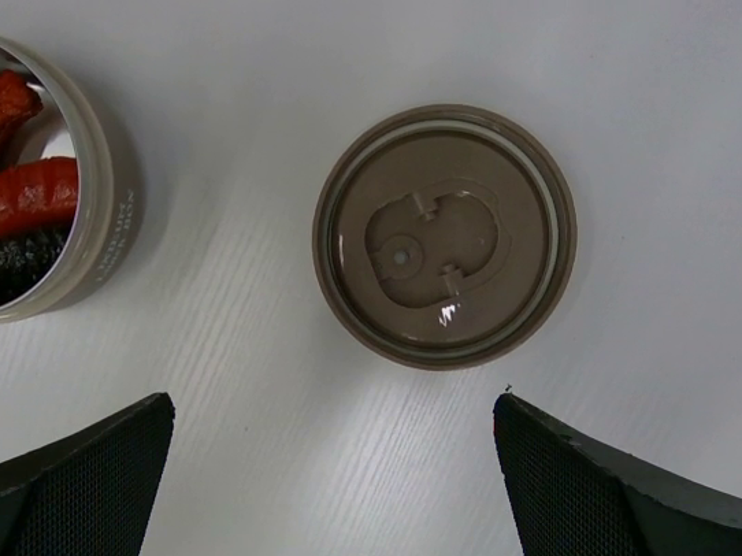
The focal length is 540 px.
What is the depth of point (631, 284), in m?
0.255
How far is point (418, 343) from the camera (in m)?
0.255
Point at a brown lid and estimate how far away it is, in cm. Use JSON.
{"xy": [444, 243], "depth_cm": 25.2}
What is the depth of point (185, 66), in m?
0.249
